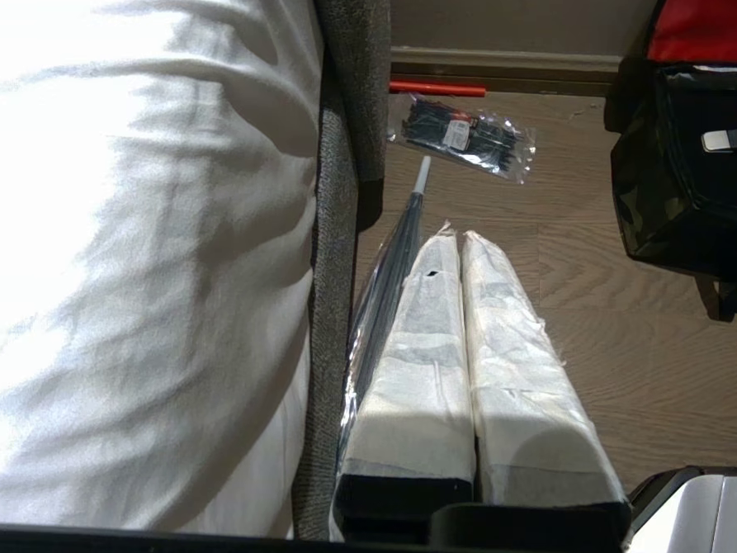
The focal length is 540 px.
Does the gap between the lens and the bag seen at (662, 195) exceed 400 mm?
yes
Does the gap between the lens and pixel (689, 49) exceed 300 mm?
yes
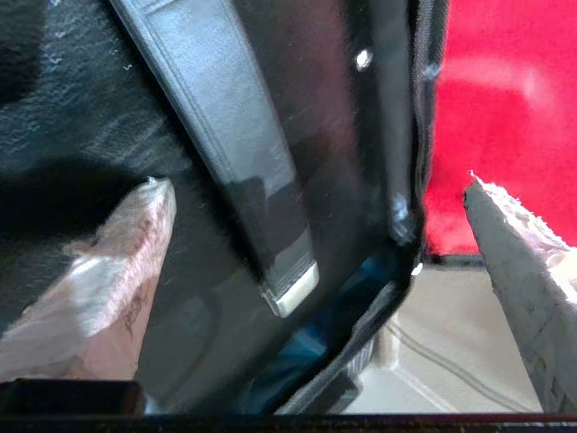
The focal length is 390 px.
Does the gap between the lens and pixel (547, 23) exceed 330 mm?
no
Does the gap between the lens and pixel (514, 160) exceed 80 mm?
yes
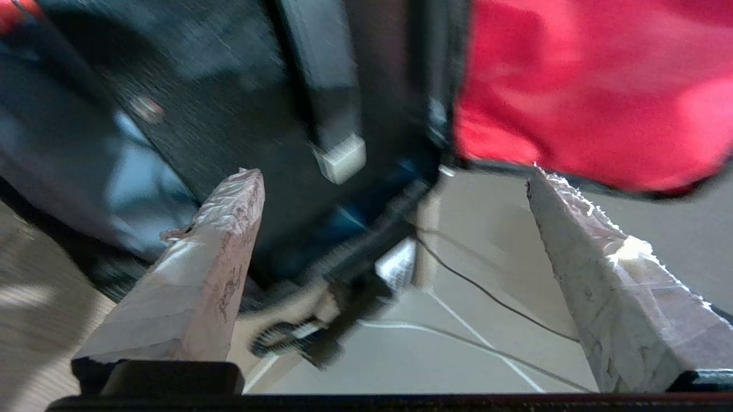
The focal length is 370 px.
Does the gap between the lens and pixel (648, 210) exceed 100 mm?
yes
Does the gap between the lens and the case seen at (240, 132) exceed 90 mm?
yes
